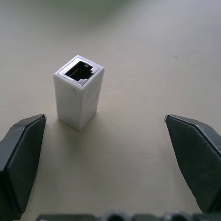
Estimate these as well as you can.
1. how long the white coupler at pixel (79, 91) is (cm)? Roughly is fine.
From one end to the other, the white coupler at pixel (79, 91) is roughly 4 centimeters.
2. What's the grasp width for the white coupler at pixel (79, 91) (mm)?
Width-wise, the white coupler at pixel (79, 91) comes in at 26 millimeters.
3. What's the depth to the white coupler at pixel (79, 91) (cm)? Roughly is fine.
The camera sees the white coupler at pixel (79, 91) at a depth of 9 centimeters.
